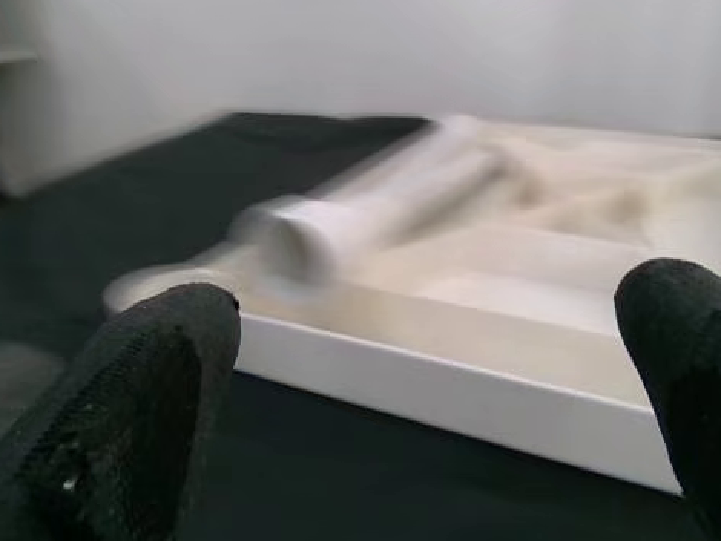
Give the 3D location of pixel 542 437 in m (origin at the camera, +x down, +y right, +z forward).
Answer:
(0.057, 0.062, 0.215)

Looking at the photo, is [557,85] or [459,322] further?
[557,85]

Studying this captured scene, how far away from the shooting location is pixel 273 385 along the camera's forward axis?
0.904 feet

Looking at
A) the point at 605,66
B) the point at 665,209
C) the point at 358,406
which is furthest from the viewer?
the point at 605,66

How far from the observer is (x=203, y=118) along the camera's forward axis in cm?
94.0

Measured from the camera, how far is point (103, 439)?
0.06 meters

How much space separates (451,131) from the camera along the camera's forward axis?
60.6 cm

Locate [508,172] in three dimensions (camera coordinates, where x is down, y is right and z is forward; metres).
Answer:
(-0.084, 0.127, 0.522)

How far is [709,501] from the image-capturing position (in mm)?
77

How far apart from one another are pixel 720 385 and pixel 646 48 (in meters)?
0.78

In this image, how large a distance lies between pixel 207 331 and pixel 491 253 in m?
0.30

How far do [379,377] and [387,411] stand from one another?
17mm

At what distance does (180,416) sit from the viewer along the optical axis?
78mm

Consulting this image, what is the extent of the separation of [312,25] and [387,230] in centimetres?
58.0

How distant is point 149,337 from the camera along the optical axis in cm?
7.4

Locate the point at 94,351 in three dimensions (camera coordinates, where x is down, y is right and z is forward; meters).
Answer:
(0.009, -0.030, 0.072)

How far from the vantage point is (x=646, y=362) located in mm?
92

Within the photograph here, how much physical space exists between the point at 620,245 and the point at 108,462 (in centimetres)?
34.2

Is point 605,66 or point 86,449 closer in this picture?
point 86,449

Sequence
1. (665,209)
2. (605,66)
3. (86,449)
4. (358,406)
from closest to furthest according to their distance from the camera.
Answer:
1. (86,449)
2. (358,406)
3. (665,209)
4. (605,66)

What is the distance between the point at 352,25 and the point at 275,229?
626 mm

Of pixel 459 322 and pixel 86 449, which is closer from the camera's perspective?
pixel 86 449

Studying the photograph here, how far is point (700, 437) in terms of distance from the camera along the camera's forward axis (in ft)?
0.25
